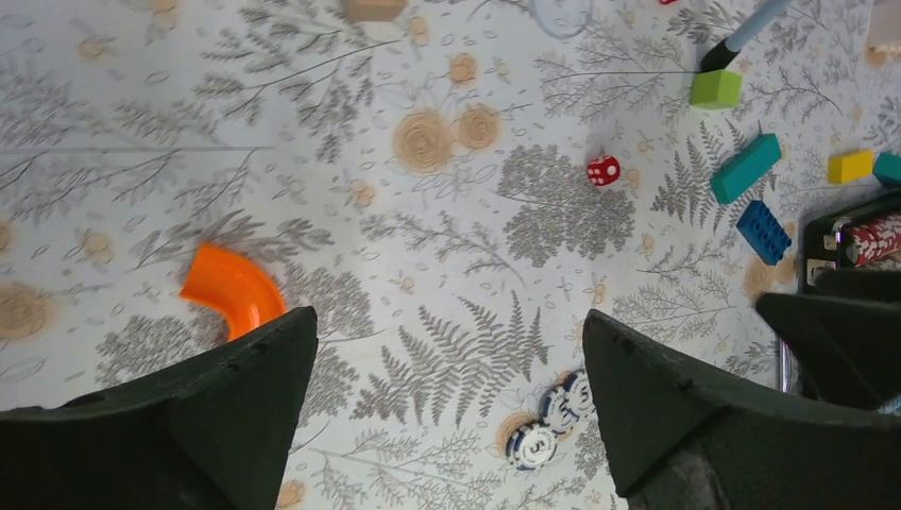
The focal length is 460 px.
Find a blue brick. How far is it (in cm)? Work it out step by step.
Pixel: (759, 225)
Endpoints: (749, 244), (777, 221)
Span in the image = √((777 - 749)² + (244 - 221)²) = 36 px
Real span ≈ 3.4 cm
Distance = focal length × real span / span in the image = 460 × 3.4 / 36 = 43.4 cm
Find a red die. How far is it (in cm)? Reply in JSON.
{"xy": [605, 165], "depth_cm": 33.8}
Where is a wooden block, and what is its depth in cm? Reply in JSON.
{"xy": [849, 165], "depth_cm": 45.3}
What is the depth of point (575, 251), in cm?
35.8
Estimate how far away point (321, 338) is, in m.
0.29
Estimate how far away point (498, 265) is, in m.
0.33
